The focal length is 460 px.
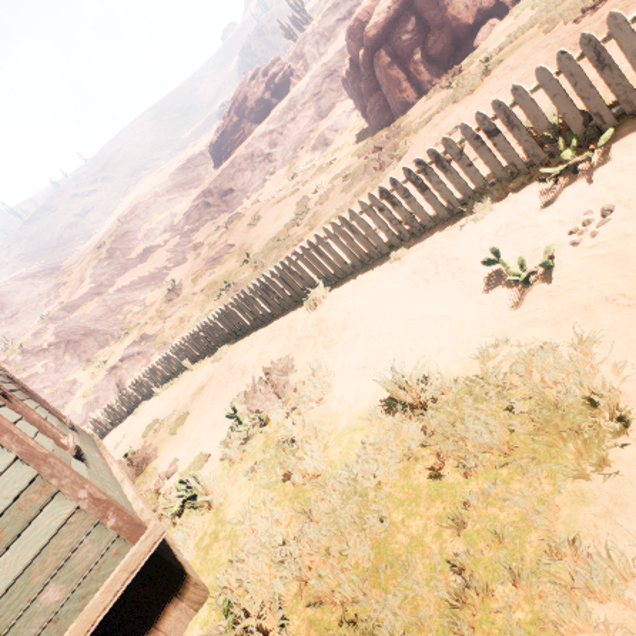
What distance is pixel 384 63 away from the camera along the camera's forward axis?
21490 millimetres

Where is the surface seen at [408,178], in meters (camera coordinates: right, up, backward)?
(1.30, 2.04, -7.06)

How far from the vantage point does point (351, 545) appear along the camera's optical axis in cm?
325

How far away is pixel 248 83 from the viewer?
49139mm

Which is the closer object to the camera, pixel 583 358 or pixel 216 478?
pixel 583 358

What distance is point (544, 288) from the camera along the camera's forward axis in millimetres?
4170

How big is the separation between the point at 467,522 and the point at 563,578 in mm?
653

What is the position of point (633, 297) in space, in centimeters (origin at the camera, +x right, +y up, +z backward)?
(214, 13, -337)

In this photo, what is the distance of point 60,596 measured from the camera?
11.2ft

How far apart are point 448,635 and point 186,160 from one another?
6532 cm

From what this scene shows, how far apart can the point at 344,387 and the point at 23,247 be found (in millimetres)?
84798

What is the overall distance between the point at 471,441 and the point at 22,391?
7943 millimetres

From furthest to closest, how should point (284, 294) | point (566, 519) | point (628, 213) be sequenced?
point (284, 294), point (628, 213), point (566, 519)

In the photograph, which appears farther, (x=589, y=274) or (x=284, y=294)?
(x=284, y=294)

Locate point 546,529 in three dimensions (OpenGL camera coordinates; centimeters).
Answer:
(118, -112, -247)

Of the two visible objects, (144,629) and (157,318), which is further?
(157,318)

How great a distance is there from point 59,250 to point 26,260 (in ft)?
18.5

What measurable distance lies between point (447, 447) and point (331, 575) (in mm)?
1241

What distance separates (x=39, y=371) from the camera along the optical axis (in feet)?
96.6

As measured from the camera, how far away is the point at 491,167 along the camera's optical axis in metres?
6.40

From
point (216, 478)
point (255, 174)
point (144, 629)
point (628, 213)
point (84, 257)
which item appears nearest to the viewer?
point (144, 629)

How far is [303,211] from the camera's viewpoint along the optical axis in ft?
69.9

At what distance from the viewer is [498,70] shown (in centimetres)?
1139
